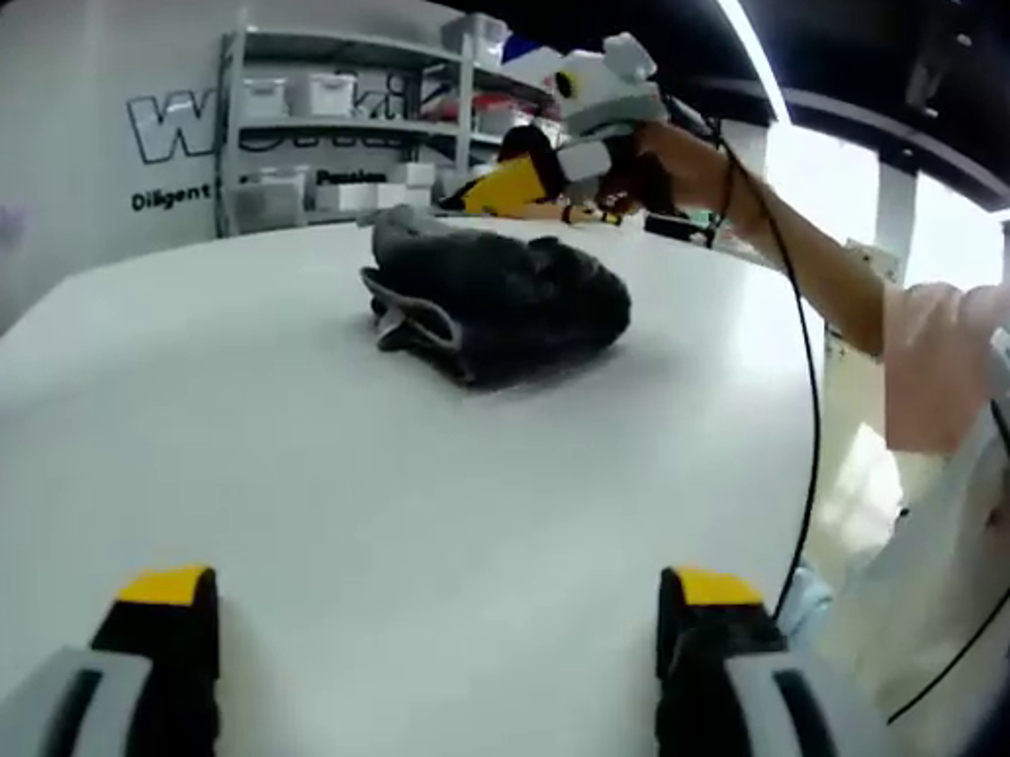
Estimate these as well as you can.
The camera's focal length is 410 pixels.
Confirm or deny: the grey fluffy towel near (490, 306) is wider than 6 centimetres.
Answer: Yes.
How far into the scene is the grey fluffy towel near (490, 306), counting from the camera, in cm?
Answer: That's 24.4 centimetres.
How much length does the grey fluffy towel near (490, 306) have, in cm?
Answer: It's 21.1 centimetres long.
